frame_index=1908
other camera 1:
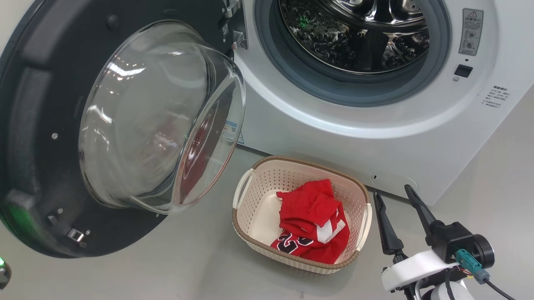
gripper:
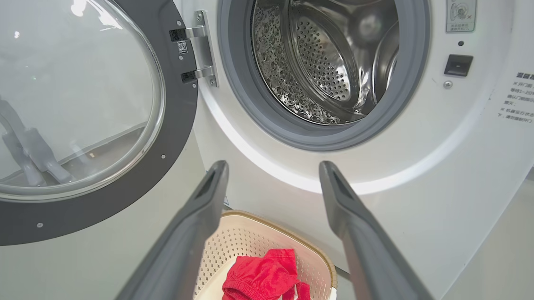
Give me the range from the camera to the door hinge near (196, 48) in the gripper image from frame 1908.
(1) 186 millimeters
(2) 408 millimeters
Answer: (2)
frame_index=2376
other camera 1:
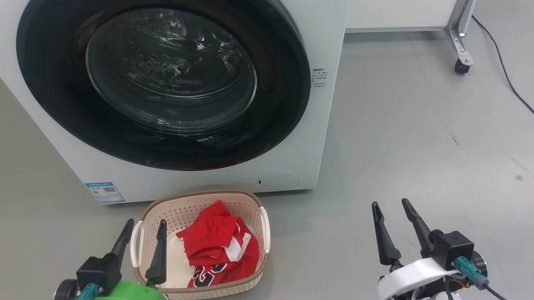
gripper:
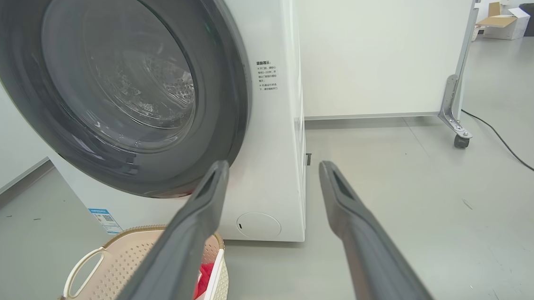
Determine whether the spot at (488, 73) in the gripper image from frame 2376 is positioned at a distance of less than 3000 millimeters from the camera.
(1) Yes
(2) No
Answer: (1)
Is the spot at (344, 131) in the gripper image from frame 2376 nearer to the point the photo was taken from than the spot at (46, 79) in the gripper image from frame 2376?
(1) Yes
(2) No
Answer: (2)
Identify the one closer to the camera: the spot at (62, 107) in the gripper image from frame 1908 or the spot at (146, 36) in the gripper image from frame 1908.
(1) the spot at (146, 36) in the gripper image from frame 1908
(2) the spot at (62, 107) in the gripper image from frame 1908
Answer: (2)
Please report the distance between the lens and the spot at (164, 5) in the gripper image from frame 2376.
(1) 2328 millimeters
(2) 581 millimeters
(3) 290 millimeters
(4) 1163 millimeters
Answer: (3)
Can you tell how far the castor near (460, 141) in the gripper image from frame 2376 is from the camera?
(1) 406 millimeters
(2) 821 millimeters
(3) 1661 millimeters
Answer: (2)
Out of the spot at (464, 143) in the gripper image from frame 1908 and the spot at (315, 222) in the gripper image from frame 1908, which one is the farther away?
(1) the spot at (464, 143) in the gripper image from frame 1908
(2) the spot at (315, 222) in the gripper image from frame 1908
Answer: (2)
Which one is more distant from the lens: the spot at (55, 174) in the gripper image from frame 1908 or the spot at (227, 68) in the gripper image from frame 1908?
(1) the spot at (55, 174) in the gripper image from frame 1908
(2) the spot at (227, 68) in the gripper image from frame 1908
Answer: (2)
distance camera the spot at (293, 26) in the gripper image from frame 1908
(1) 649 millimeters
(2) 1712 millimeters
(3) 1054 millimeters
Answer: (1)
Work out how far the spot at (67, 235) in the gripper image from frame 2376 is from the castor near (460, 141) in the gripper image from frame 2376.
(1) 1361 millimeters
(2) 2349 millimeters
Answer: (1)
